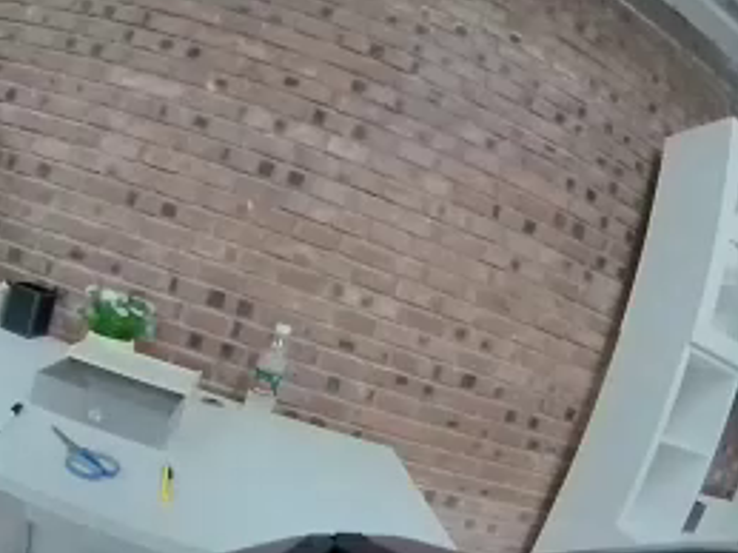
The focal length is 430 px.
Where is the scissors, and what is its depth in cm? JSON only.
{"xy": [92, 468], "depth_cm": 51.9}
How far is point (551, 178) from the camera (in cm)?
114.2
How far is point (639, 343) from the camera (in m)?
1.049
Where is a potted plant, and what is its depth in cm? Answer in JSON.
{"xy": [118, 314], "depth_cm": 91.1}
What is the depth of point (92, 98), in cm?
98.0
